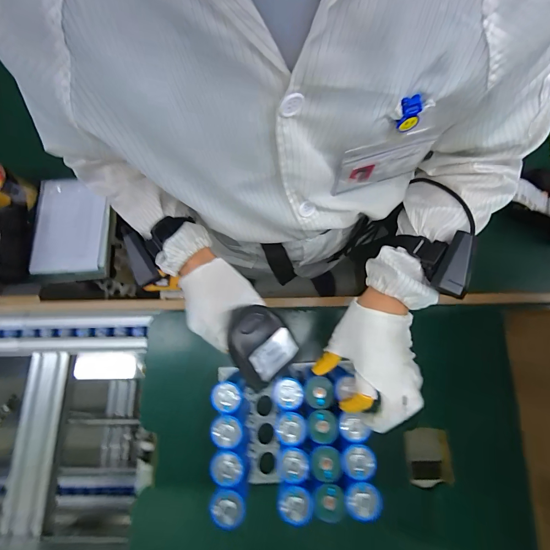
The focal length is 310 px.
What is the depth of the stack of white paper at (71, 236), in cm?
63.0
